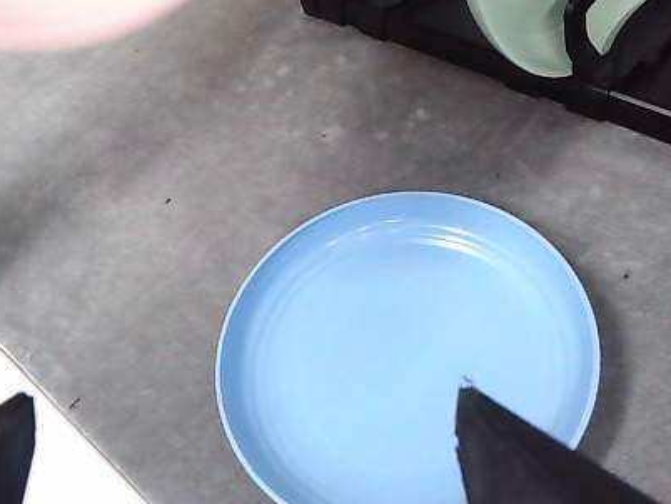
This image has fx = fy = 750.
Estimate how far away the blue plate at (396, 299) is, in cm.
39.3
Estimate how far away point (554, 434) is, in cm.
36.0
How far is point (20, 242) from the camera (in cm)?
57.6
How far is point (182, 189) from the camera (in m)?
0.550
